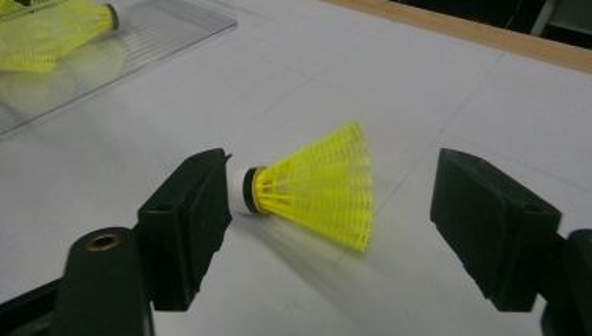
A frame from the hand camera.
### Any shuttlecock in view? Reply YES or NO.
YES.

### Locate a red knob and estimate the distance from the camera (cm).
This image doesn't seem to have a red knob in it.

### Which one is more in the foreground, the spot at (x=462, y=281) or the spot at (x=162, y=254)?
The closer one is the spot at (x=162, y=254).

